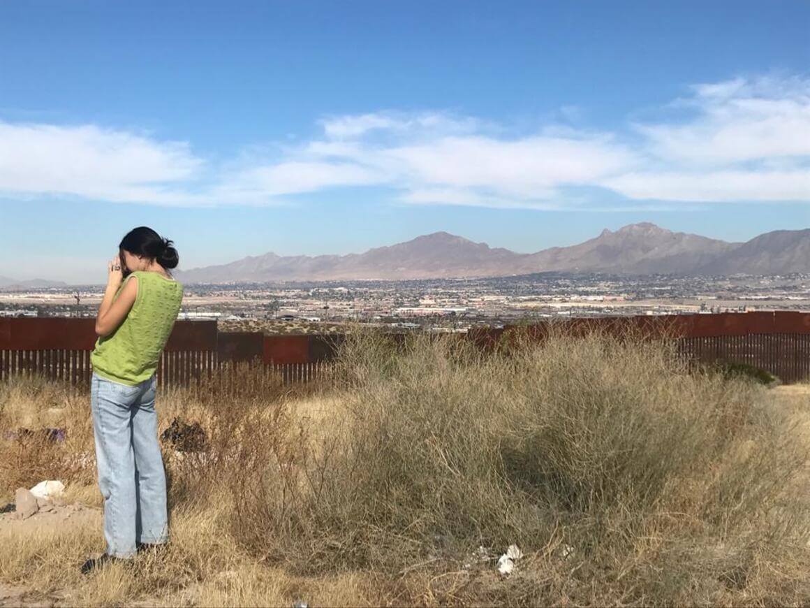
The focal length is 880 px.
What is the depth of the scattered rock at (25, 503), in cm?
666.0
